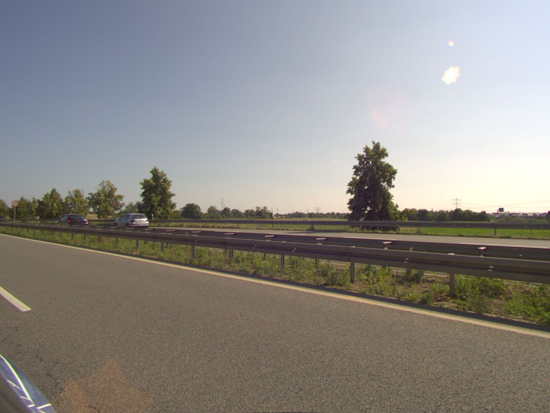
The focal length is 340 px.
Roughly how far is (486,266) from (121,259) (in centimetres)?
1019

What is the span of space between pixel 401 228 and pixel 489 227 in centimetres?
780

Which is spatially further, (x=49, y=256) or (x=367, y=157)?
(x=367, y=157)

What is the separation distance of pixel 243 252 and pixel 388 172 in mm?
18040

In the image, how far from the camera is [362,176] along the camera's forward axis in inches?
1024

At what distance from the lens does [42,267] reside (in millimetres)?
9668

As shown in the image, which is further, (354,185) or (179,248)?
(354,185)

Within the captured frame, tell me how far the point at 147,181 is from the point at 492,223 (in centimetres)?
3813

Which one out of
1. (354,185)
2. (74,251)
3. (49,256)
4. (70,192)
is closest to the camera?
(49,256)

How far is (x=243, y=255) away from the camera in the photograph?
10.3 metres

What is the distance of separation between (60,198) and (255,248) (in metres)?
83.2

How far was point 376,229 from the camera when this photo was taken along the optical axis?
26343mm

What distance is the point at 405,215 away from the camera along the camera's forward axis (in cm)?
2473

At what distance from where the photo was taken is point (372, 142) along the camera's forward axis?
26.9 m

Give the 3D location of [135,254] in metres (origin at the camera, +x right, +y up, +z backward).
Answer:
(-4.97, -1.68, -12.45)

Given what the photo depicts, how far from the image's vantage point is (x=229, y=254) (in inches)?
450

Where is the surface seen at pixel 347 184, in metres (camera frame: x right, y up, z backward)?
(5.96, 1.74, -27.78)

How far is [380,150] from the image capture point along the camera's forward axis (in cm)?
2577

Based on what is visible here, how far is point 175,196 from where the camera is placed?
45926mm

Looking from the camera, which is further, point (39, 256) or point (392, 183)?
point (392, 183)

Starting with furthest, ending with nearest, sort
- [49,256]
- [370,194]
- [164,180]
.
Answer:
1. [164,180]
2. [370,194]
3. [49,256]

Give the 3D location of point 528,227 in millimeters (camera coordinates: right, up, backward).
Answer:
(12642, -1008, -16594)

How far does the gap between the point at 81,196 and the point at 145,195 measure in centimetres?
2988
